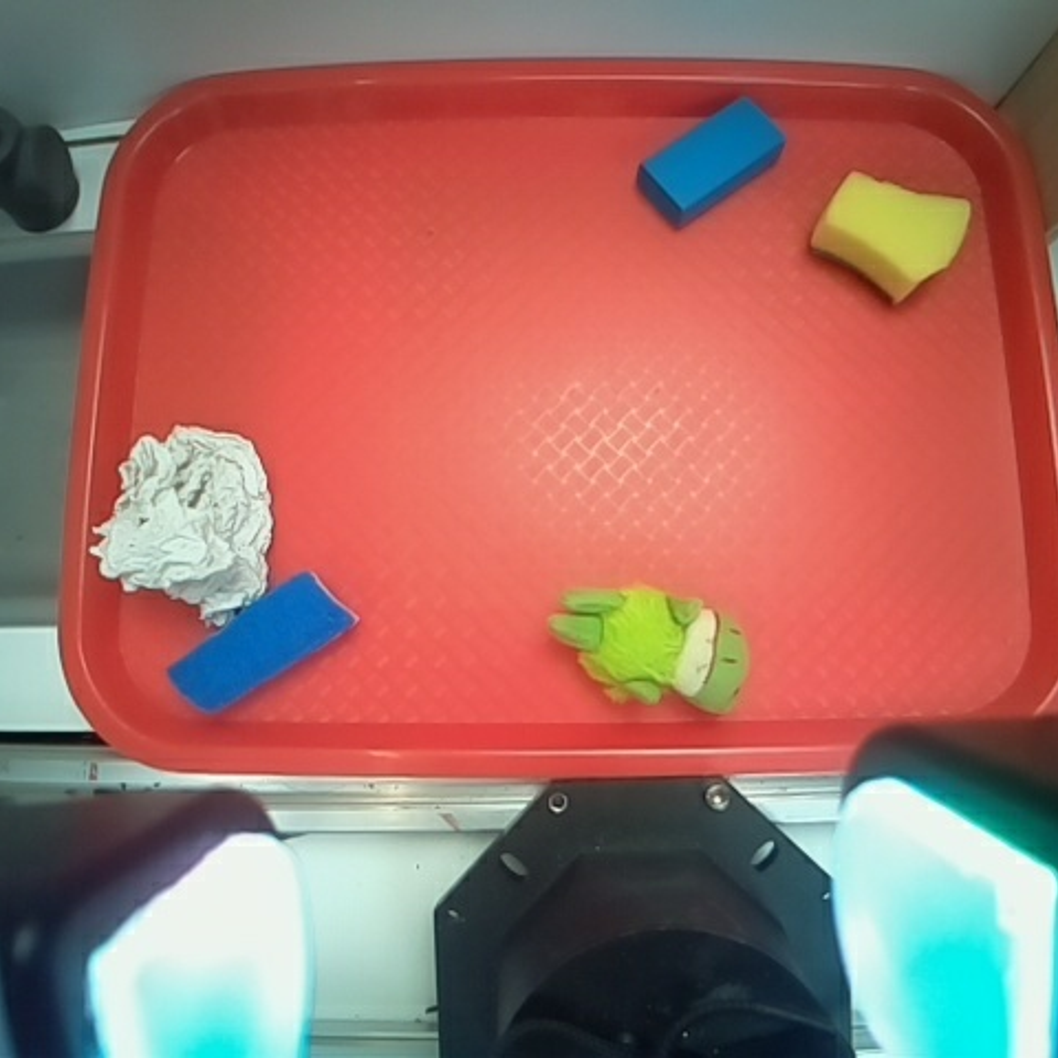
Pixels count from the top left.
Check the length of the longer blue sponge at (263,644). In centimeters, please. 7.3 cm
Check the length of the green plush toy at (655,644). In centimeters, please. 7.7 cm
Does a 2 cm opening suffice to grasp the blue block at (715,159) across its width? nope
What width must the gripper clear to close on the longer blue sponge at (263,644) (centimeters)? 3.1 cm
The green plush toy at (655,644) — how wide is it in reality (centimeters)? 4.5 cm
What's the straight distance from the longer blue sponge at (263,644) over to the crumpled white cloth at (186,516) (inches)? 2.3 in
